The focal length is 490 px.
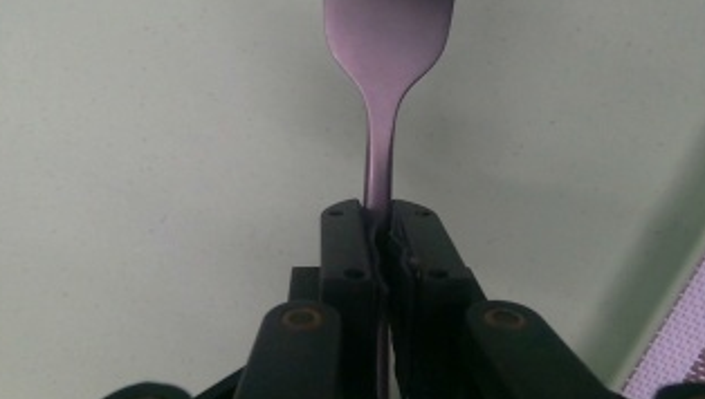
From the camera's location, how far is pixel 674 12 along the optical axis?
0.393 feet

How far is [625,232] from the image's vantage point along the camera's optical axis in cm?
12.7

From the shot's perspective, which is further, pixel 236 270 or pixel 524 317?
pixel 236 270

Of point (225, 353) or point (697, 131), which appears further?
point (225, 353)

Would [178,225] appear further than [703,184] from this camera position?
Yes

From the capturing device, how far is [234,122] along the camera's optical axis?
138 millimetres

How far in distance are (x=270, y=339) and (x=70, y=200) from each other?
0.112 meters

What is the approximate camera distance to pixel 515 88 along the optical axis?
0.127m

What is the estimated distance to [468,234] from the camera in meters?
0.133

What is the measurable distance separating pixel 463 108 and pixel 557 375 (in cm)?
8.3

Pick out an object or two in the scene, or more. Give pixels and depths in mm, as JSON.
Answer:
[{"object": "metal fork", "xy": [389, 32], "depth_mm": 83}, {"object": "green tray", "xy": [84, 166], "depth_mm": 145}]

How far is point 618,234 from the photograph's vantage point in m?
0.128

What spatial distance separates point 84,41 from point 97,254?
0.210 ft

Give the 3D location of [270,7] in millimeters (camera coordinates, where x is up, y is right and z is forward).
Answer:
(52, -22, 133)

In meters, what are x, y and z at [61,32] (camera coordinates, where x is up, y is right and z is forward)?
(0.049, -0.086, 0.141)

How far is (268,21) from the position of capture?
0.133m

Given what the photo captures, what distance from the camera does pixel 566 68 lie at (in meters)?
0.125

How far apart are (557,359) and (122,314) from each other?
0.433 feet
